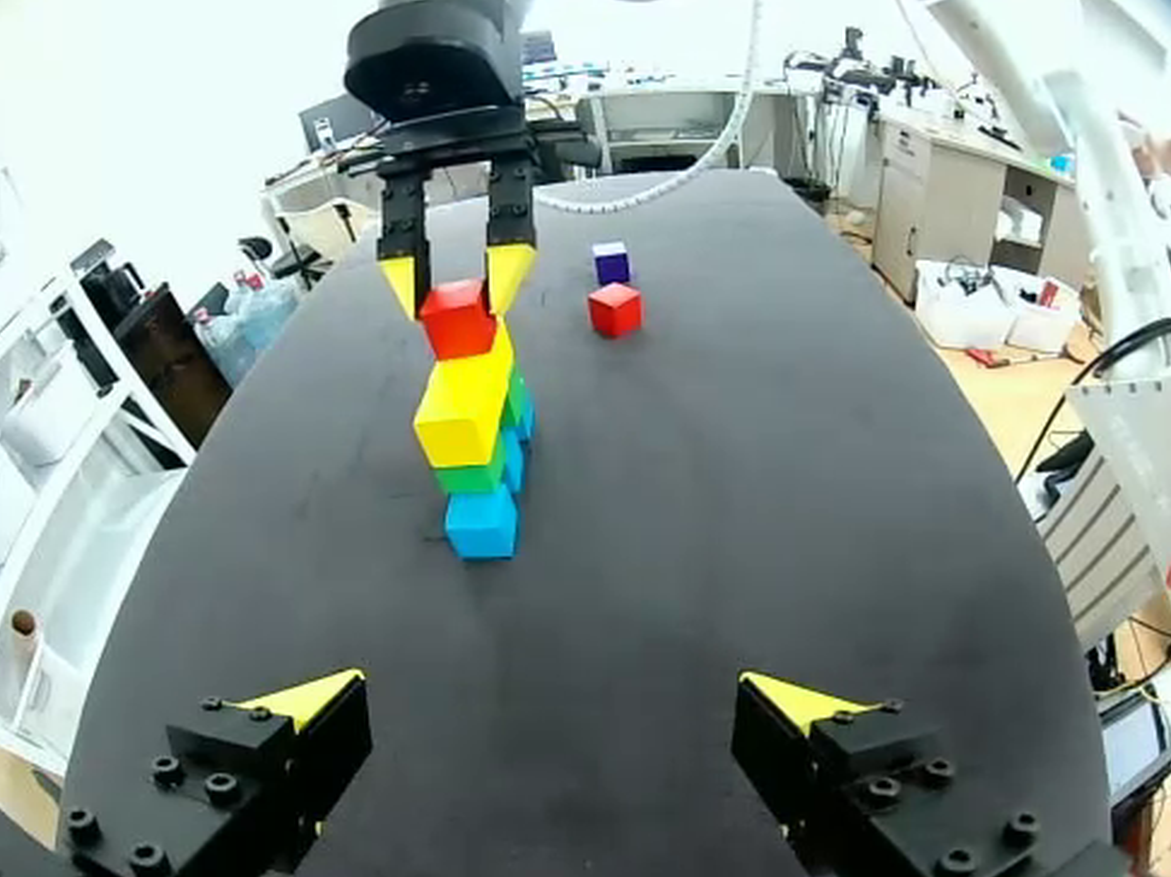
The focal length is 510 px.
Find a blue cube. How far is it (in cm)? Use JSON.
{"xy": [480, 519], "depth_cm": 25.9}
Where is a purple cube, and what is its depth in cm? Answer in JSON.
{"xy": [613, 268], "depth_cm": 43.8}
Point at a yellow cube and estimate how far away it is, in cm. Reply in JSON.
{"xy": [459, 418], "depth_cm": 22.1}
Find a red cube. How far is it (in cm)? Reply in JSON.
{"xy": [459, 326], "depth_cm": 23.6}
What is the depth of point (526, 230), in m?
0.222
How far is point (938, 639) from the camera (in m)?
0.193
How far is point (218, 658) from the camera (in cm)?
26.3
